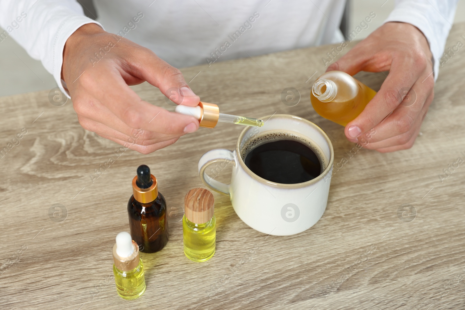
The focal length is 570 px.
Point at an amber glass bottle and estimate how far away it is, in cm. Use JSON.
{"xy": [148, 213], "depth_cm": 49.1}
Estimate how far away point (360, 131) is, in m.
0.557
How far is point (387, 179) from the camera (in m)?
0.590
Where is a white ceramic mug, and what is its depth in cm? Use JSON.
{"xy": [269, 194], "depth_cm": 48.5}
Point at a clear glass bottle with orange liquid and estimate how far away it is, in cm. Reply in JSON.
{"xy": [340, 96], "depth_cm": 55.8}
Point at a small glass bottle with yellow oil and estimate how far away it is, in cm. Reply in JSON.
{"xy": [199, 225], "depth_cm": 49.9}
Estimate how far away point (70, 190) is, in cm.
56.2
